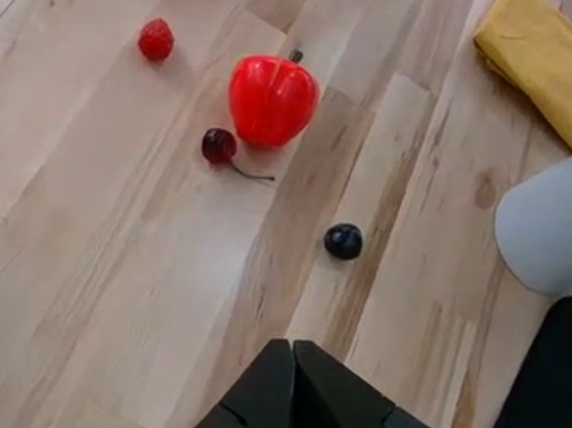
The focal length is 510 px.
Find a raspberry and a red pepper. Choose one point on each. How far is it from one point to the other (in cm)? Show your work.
Raspberry: at (154, 40), depth ≈ 32.9 cm
Red pepper: at (274, 97), depth ≈ 31.2 cm
Difference across the image ≈ 8.8 cm
Depth difference = 32.9 - 31.2 = 1.7 cm
Straight-line distance = √(difference across the image² + depth difference²) = √(8.8² + 1.7²) = 9.0 cm
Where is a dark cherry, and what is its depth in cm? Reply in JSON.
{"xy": [217, 144], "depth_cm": 32.4}
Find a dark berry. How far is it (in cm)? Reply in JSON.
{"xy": [345, 240], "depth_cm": 33.4}
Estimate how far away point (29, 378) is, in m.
0.272
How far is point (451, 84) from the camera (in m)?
0.428
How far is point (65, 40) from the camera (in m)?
0.328
